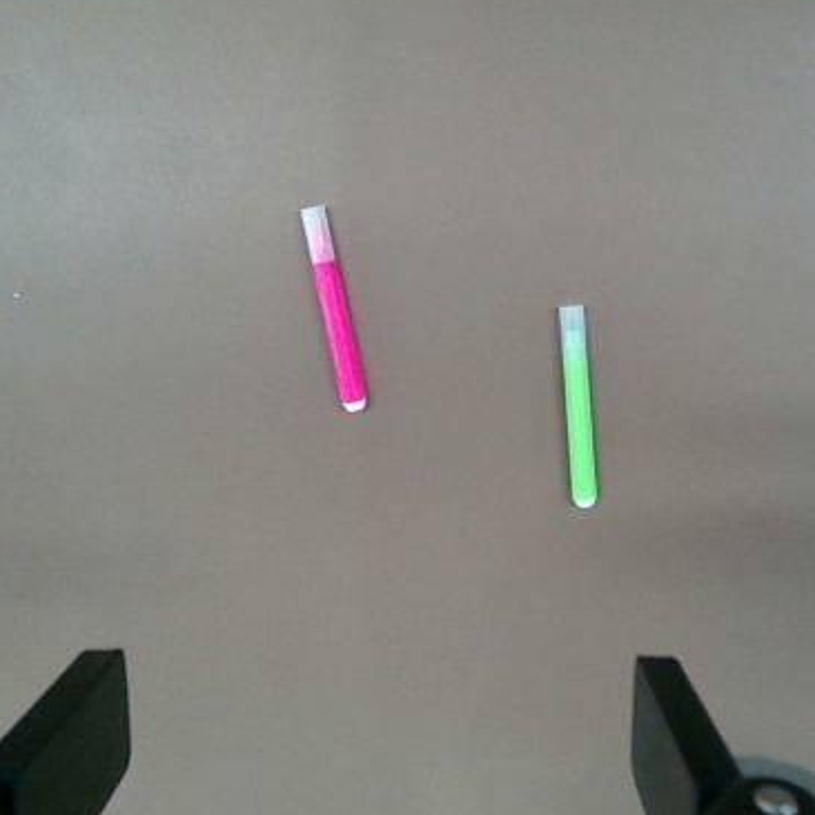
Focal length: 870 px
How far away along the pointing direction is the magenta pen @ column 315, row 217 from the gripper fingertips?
40.4 cm.
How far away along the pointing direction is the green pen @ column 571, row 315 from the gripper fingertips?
39.8 cm.
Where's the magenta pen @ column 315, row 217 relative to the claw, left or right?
Left.
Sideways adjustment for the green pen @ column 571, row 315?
Right 9.5 cm.
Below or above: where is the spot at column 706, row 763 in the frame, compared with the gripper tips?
Below.
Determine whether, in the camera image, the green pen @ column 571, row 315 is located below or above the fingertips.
Above.
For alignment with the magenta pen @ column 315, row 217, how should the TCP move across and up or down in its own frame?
Left 6.9 cm, up 10.8 cm.
